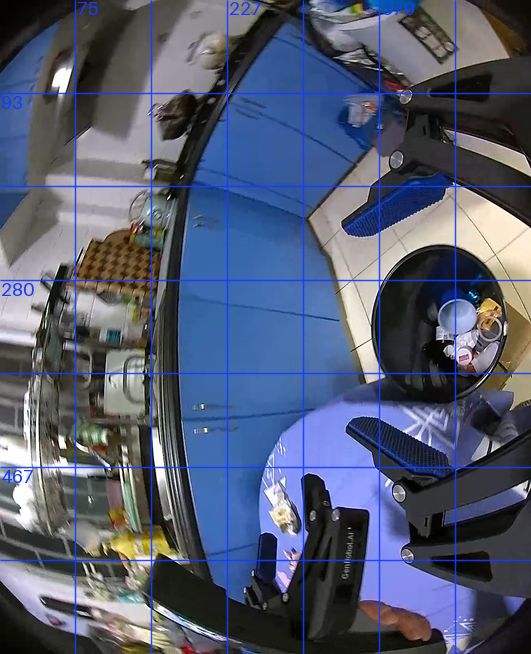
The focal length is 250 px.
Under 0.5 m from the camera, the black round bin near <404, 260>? yes
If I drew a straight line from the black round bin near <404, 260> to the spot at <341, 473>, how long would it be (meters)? 0.320
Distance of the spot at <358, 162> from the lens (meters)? 1.074
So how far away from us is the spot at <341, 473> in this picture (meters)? 0.303
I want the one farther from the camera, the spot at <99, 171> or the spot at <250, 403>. spot at <99, 171>
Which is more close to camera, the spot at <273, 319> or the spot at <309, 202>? spot at <273, 319>
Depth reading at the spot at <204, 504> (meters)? 0.468
